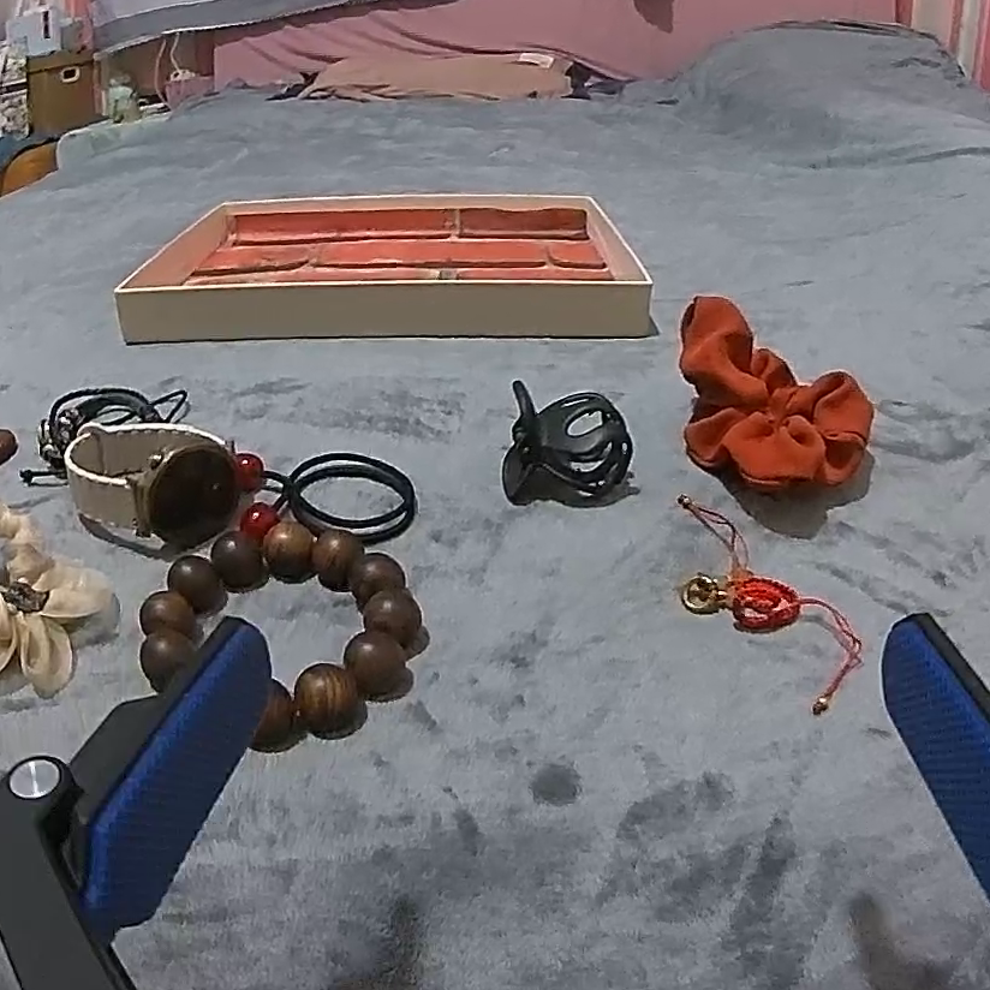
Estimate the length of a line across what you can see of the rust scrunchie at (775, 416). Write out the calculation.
True size ~ 9.0 cm
Edge pixels: (679, 362), (858, 472)
Size in pixels = sqrt((858 - 679)**2 + (472 - 362)**2) = 210 px
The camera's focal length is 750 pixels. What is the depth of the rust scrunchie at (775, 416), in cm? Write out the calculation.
Distance = focal length * true size / size in pixels = 750 * 9.0 / 210 = 32.1 cm
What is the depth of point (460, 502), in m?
0.292
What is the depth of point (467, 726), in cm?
20.0
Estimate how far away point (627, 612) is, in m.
0.245
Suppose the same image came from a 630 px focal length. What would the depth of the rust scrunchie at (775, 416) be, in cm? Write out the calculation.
Distance = focal length * true size / size in pixels = 630 * 9.0 / 210 = 27.0 cm
